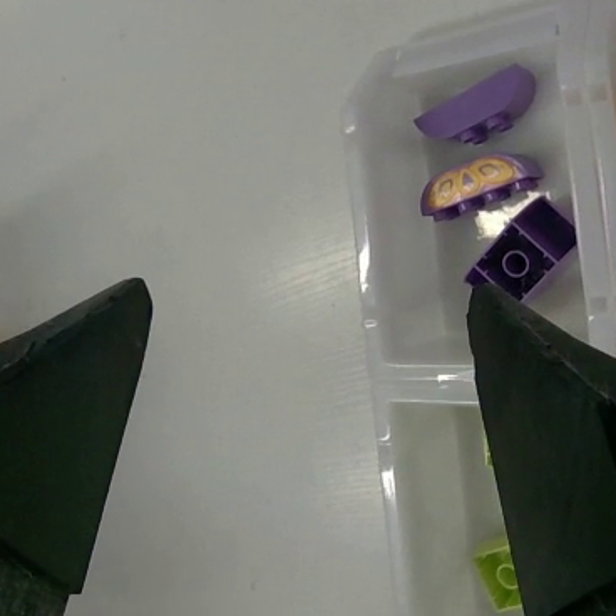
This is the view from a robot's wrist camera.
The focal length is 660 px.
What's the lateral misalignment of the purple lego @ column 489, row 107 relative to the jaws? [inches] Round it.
right 3
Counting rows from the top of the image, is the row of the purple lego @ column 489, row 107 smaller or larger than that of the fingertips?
smaller
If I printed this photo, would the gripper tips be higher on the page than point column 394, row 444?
yes
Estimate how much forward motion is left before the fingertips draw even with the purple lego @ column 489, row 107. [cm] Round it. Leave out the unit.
18
